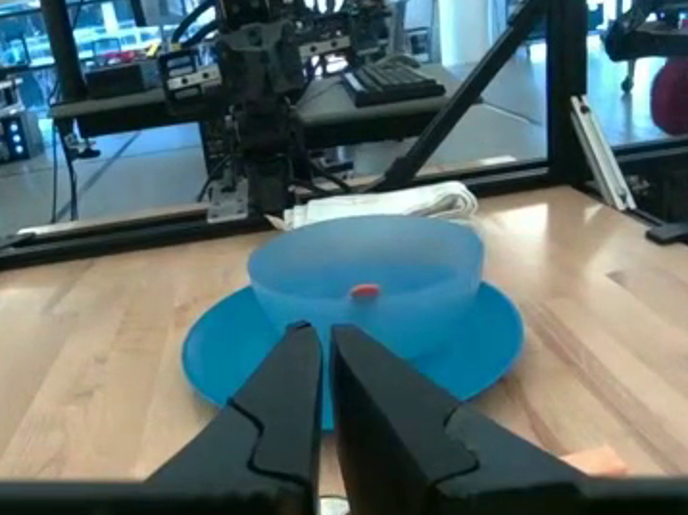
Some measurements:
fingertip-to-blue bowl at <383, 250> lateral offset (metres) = right 0.082
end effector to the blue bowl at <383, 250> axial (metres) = 0.389
